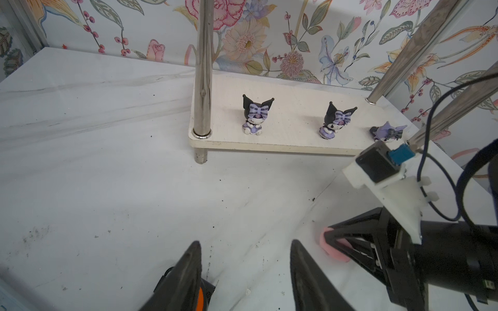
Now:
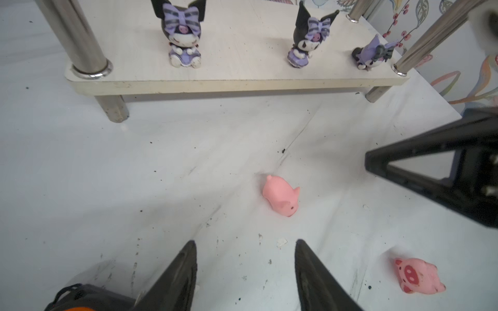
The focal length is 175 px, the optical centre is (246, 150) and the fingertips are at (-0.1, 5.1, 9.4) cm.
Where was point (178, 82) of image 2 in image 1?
[247, 144]
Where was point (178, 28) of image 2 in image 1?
[255, 115]
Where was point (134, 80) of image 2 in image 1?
[223, 141]
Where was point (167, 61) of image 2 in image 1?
[241, 129]
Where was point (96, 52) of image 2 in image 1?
[208, 124]
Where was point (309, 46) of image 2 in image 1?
[335, 127]
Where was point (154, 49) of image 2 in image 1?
[233, 122]
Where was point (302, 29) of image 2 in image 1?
[331, 116]
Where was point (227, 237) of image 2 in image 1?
[270, 258]
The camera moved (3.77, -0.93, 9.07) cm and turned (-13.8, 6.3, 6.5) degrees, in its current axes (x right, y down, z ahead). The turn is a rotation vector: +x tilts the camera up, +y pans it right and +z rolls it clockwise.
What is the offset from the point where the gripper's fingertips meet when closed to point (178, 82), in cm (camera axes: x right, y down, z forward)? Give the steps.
Same point in image 1: (247, 144)
Lens distortion: small
Corrected for the turn = (247, 144) rotated by (13.8, -6.3, -6.5) degrees = (224, 102)
Shift in x = 224 - 178 = 46 px
Pixels from centre = 224 - 246 = -22 px
Depth = (focal length · move right - pixels from centre · move ahead) / shift = (175 · 3.77 - (-22) · 9.07) / 46 = (659.75 - (-199.54)) / 46 = 859.29 / 46 = 18.7 cm
Right of the camera ≈ -7.3 cm
Down from the camera ≈ -6.9 cm
From the fingertips = (right, down, depth) - fingertips = (-7.3, -6.9, 18.7) - (-0.1, 5.1, 9.4) = (-7.2, -12.0, 9.3) cm
Between the fingers? no
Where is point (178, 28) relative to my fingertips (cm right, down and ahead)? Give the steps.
Same point in image 1: (255, 115)
Lens distortion: small
Corrected for the turn = (255, 115) rotated by (13.8, -6.3, -6.5) degrees = (229, 68)
Shift in x = 229 - 178 = 51 px
Pixels from centre = 229 - 246 = -17 px
Depth = (focal length · move right - pixels from centre · move ahead) / shift = (175 · 3.77 - (-17) · 9.07) / 51 = (659.75 - (-154.19)) / 51 = 813.94 / 51 = 16.0 cm
Right of the camera ≈ -6.2 cm
Down from the camera ≈ -10.5 cm
From the fingertips = (right, down, depth) - fingertips = (-6.2, -10.5, 16.0) - (-0.1, 5.1, 9.4) = (-6.1, -15.6, 6.6) cm
Between the fingers? no
